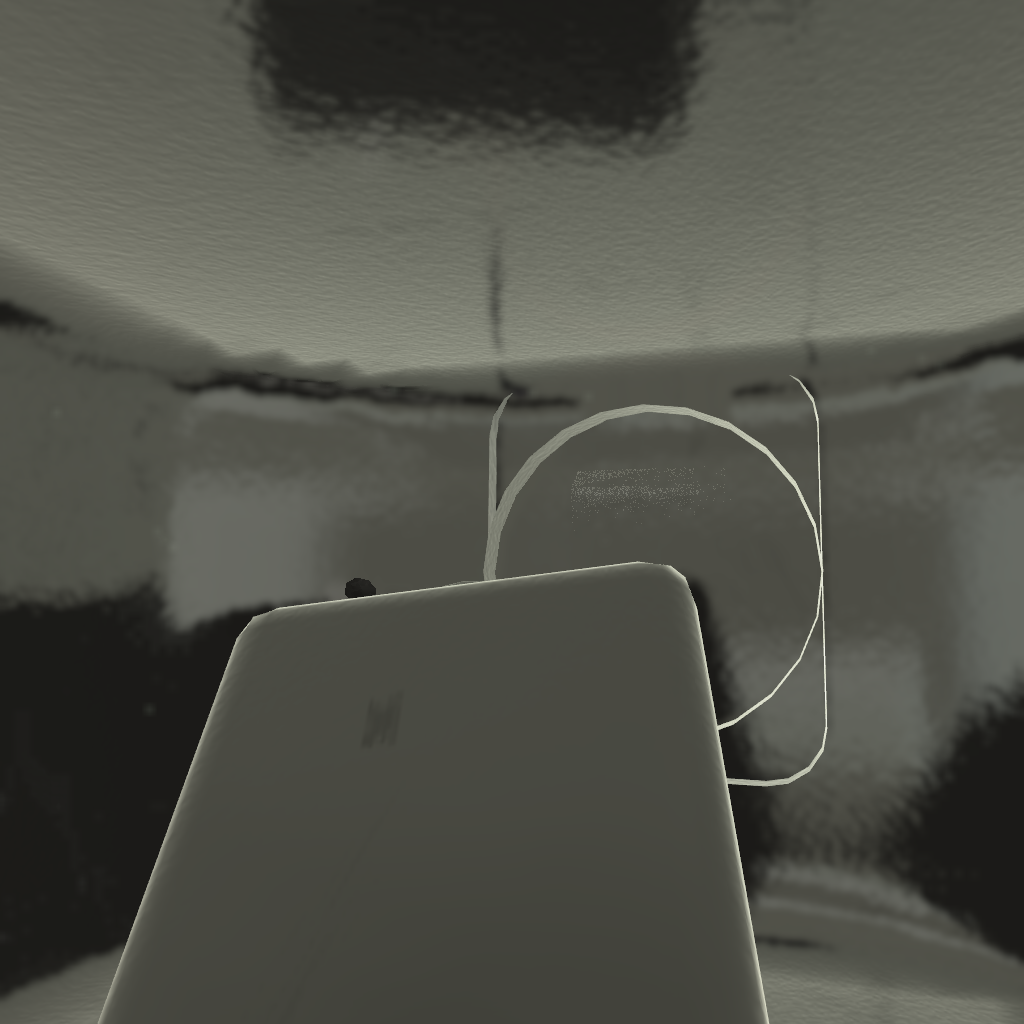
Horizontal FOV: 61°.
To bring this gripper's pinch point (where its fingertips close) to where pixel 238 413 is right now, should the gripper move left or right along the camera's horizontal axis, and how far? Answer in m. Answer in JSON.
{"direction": "left", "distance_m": 0.029}

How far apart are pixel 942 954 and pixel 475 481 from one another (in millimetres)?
45

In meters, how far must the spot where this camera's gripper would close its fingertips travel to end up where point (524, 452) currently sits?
0.090

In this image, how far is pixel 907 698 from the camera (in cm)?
5.8

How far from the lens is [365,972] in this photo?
4.0 cm

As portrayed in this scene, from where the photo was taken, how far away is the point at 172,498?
6.1 cm

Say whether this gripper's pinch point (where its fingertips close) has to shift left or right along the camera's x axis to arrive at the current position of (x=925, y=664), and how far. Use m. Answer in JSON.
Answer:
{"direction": "right", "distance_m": 0.019}

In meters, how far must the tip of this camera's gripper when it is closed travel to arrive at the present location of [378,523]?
0.093

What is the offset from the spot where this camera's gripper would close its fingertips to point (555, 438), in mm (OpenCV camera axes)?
(-5, 15, -92)

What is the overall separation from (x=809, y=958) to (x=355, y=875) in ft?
0.102

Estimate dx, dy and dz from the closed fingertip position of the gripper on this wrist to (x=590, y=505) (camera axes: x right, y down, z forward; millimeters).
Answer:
(-3, 20, -90)

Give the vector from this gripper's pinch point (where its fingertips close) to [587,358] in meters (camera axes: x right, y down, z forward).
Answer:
(-0.003, 0.009, -0.095)

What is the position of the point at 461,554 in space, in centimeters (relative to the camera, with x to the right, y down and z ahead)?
(-0.4, 0.3, 6.8)

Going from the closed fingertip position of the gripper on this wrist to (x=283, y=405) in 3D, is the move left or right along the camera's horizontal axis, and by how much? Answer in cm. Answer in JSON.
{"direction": "left", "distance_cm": 2.6}

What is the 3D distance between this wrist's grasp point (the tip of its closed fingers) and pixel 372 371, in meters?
0.093

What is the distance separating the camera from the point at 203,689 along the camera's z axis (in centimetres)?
6.2
